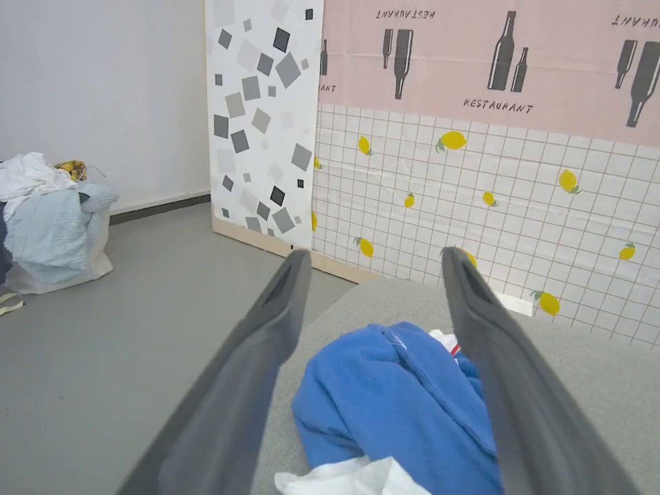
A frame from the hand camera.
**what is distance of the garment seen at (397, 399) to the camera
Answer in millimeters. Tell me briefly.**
The camera sees the garment seen at (397, 399) at a depth of 265 millimeters.

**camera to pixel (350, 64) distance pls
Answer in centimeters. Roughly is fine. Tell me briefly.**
The estimated depth of pixel (350, 64) from the camera is 97 centimeters.

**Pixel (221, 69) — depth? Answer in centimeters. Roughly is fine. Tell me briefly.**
The range from the camera to pixel (221, 69) is 124 centimeters.

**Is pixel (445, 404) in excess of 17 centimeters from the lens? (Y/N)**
Y

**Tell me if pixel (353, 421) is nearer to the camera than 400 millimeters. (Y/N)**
Y

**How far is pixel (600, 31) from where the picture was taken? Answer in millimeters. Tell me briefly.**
Looking through the camera, pixel (600, 31) is about 640 millimeters away.

